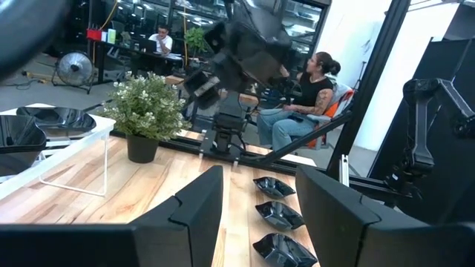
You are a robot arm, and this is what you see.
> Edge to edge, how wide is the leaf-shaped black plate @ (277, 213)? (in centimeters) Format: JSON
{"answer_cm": 8.3}
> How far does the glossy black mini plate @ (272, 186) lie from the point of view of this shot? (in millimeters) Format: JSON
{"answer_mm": 608}
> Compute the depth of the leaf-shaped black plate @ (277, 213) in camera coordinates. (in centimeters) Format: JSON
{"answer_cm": 51.3}
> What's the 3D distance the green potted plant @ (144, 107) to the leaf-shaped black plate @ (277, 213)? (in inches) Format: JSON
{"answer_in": 14.6}
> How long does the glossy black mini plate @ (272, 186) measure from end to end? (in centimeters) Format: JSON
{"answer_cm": 9.3}
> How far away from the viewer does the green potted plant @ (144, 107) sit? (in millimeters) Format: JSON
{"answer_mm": 529}
